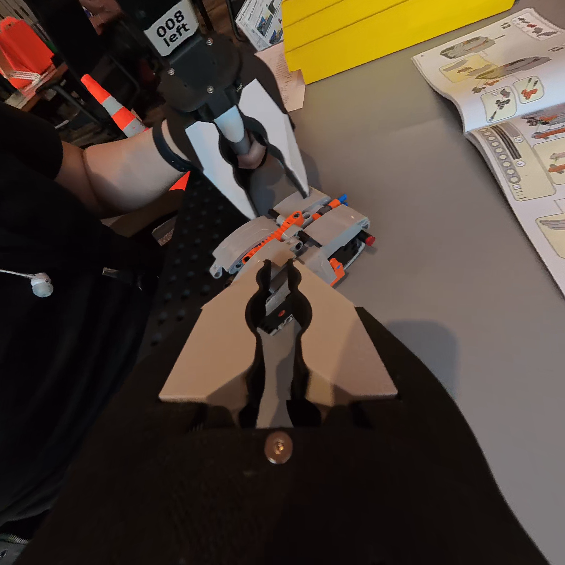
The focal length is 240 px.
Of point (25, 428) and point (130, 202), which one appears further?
point (130, 202)

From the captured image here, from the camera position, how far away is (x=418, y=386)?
66 mm

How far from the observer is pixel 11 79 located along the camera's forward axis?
181.8 centimetres

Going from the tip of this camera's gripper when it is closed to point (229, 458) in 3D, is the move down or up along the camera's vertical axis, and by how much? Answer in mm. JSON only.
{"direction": "down", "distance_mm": 49}

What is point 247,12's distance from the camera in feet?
3.52

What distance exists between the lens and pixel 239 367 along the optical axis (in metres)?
0.07

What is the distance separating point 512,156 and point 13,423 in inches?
17.79

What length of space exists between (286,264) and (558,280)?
177mm

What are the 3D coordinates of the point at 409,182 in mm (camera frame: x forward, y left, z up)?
(231, -124, 97)

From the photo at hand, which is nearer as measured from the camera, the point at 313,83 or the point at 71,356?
the point at 71,356

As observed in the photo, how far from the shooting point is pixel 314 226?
0.17 m

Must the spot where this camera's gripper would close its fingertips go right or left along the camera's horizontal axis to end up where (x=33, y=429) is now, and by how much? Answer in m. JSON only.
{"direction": "left", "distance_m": 0.204}

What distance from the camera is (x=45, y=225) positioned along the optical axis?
22.4 centimetres

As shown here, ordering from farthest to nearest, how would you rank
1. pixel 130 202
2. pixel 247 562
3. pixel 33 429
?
pixel 130 202
pixel 33 429
pixel 247 562

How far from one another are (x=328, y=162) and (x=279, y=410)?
0.27 meters

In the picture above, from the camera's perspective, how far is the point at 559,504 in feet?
0.38

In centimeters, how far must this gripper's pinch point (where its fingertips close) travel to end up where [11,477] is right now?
27.8

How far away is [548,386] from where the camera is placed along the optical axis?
0.442 ft

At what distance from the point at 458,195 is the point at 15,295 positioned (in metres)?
0.38

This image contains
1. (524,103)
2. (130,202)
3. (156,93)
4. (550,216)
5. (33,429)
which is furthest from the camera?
(156,93)

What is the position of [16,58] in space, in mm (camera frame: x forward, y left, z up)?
(1889, 2119, 1786)

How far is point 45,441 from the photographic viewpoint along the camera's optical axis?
0.678ft

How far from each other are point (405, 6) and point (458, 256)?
345 mm

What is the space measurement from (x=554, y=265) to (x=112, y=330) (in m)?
0.37

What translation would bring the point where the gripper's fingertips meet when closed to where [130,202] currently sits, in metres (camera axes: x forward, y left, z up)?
(0.218, 0.236, 0.112)

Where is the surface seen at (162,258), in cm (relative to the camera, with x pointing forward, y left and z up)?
(31.5, 15.9, 3.2)

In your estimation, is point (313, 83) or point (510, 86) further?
point (313, 83)
